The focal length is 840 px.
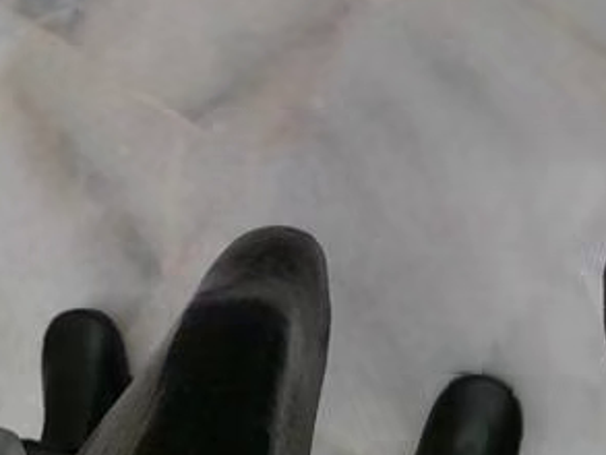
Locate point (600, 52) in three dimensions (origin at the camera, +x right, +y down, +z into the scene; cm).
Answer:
(24.1, -14.1, 65.9)

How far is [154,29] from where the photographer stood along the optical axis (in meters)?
0.752

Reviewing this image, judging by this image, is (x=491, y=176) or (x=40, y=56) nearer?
(x=491, y=176)

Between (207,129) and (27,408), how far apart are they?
279 mm

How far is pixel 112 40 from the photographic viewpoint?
2.493 ft

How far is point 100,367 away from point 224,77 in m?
0.262

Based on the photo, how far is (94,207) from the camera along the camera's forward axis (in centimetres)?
73.6

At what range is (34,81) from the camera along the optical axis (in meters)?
0.773

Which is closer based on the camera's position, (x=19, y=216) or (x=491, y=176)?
(x=491, y=176)

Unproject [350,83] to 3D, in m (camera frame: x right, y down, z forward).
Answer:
(0.041, -0.120, 0.700)

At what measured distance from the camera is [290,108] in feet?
2.323

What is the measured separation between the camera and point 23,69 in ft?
2.551

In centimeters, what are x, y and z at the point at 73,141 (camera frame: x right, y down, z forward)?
(-20.3, -7.6, 75.2)

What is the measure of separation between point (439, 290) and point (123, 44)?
1.176ft

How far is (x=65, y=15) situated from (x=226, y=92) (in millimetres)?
181

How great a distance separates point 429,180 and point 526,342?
0.486 feet

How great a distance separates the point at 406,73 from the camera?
0.691 metres

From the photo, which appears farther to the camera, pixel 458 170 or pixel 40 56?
pixel 40 56

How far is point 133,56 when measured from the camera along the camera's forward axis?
2.465 feet

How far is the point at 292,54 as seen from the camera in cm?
71.6

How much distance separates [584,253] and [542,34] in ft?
0.601
